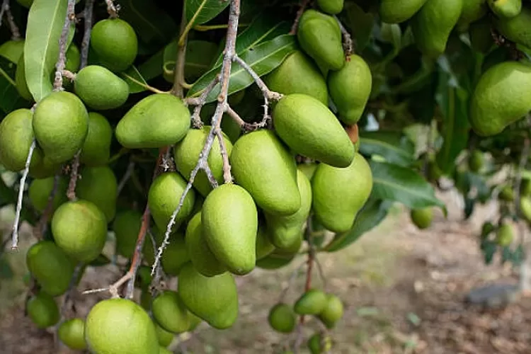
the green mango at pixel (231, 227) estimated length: 9.3 centimeters
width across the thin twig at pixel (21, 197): 0.5 centimeters
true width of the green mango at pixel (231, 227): 5.6 centimeters
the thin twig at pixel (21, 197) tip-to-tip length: 11.6 centimeters
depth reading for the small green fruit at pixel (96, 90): 106.6 centimeters
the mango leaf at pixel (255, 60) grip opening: 3.7 centimeters
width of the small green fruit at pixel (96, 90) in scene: 4.7 centimeters
